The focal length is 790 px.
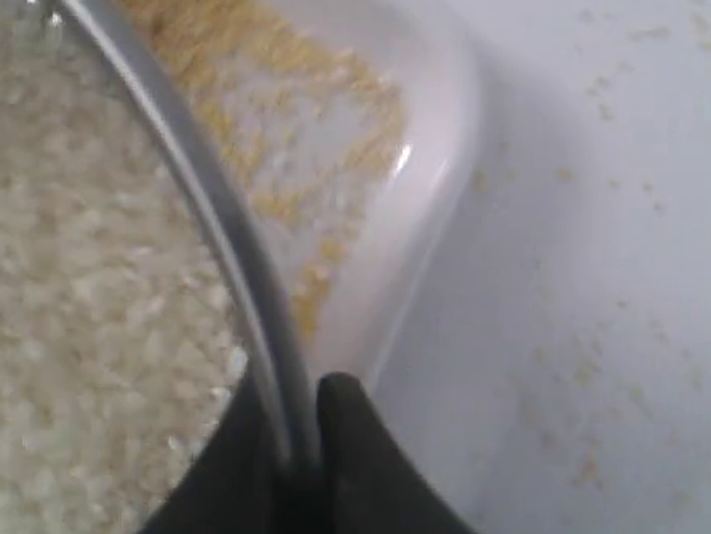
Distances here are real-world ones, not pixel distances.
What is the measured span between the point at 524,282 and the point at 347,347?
1.87 inches

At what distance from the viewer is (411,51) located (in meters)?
0.19

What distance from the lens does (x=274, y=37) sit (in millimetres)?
193

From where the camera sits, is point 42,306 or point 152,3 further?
point 152,3

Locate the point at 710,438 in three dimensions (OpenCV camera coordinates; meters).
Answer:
(0.087, 0.042, 0.204)

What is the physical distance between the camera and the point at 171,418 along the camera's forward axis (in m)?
0.13

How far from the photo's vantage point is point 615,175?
20.0 centimetres

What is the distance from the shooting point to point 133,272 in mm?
129

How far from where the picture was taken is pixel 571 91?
19.9 cm

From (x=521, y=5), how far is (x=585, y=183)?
46mm

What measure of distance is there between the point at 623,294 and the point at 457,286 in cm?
4.0

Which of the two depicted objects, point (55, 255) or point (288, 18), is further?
point (288, 18)

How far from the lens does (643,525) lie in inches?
8.13

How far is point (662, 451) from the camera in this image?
20.5 centimetres

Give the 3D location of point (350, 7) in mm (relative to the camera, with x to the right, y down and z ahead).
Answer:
(-1, -63, 192)

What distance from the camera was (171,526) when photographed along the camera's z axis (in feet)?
0.27

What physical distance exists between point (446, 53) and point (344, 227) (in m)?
0.05

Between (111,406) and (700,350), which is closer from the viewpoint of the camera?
(111,406)

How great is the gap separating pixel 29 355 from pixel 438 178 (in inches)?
4.28

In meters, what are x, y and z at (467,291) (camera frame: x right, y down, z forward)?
(0.028, 0.006, 0.203)
